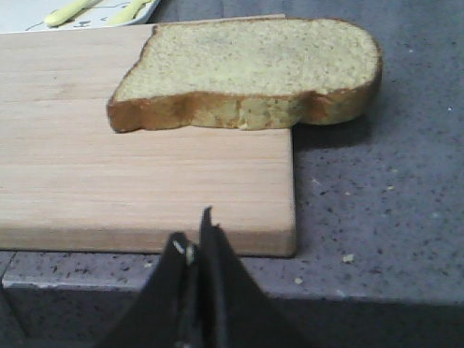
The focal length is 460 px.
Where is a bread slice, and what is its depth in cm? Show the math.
Location: (254, 73)
Edges: (126, 75), (381, 72)
Span in the image = sqrt((381 - 126)^2 + (75 - 72)^2) = 255 px
Real span ≈ 13.8 cm
Depth = focal length * real span / span in the image = 460 * 13.8 / 255 = 24.9 cm
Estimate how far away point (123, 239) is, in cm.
19.2
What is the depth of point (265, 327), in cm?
7.2
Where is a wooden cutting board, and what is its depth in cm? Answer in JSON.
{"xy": [9, 159], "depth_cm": 24.0}
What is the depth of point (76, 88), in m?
0.303
